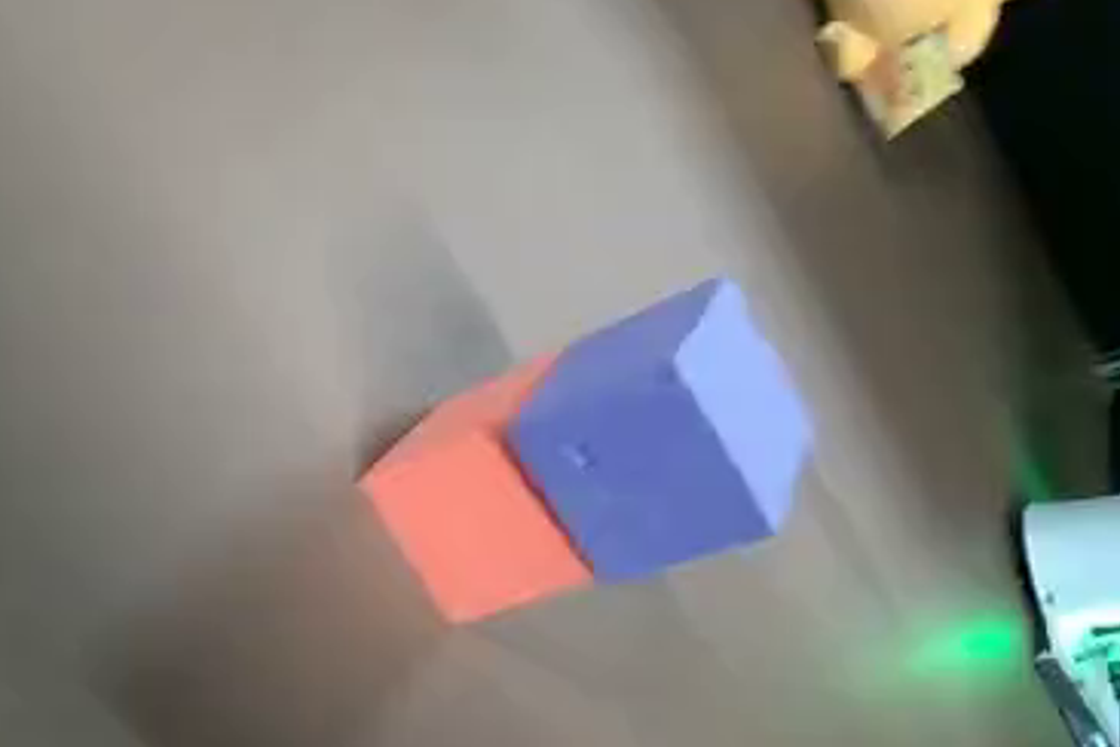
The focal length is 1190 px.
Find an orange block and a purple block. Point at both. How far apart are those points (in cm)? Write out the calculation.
Orange block: pixel (475, 531), depth ~ 37.6 cm
Purple block: pixel (659, 439), depth ~ 33.0 cm
Gap across the image ~ 6.0 cm
Depth gap = 37.6 - 33.0 = 4.6 cm
Total distance = sqrt(gap across the image**2 + depth gap**2) = sqrt(6.0**2 + 4.6**2) = 7.6 cm
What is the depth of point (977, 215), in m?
1.241
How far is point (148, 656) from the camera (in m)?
0.304
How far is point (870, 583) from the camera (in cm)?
70.3
